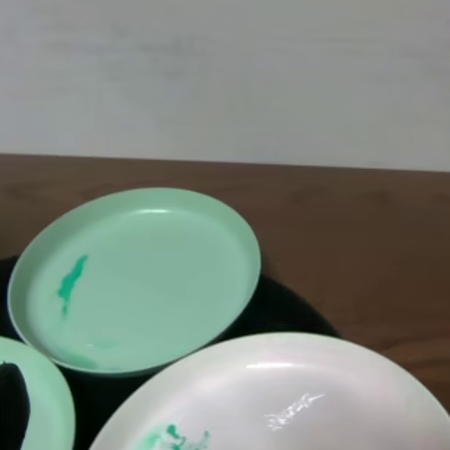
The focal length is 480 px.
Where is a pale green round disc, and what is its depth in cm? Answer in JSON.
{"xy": [135, 276], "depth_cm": 37.4}
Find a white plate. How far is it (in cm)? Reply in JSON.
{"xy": [285, 414], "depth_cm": 26.9}
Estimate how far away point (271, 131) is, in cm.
59.0
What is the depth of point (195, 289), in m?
0.361
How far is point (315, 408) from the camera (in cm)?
26.9
